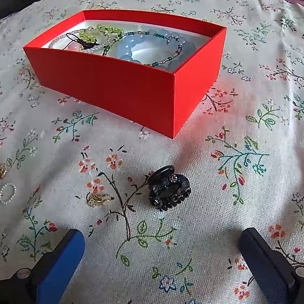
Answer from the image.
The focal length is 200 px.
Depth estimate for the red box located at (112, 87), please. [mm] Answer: Around 130 mm
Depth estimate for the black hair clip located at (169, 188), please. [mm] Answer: Around 107 mm
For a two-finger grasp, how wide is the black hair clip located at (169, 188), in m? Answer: Around 0.023 m
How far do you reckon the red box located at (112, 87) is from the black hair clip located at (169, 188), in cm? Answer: Around 8.1 cm
